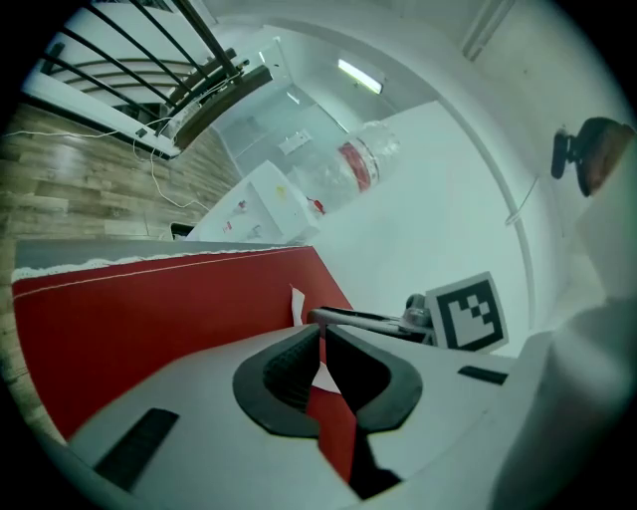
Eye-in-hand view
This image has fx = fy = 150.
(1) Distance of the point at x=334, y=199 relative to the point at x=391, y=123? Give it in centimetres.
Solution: It comes to 70.8 centimetres.
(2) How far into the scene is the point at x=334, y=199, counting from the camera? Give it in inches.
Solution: 21.6 inches, roughly.
